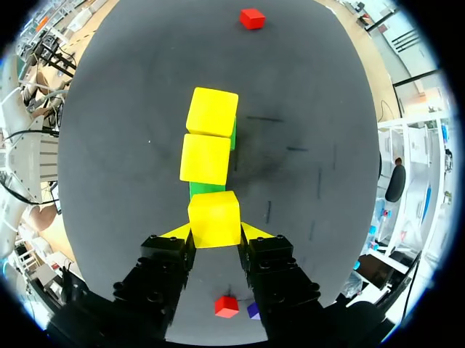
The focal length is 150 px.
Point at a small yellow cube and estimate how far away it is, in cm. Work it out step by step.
Location: (205, 154)
Endpoints: (202, 183), (207, 135)
Apparent span = √((207 − 202)² + (183 − 135)²) = 48 px
Real span ≈ 3.0 cm
Distance from the camera = focal length × real span ÷ apparent span = 150 × 3.0 ÷ 48 = 9.4 cm
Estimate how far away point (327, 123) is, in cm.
19.4
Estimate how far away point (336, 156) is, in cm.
19.8
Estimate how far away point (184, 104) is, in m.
0.18
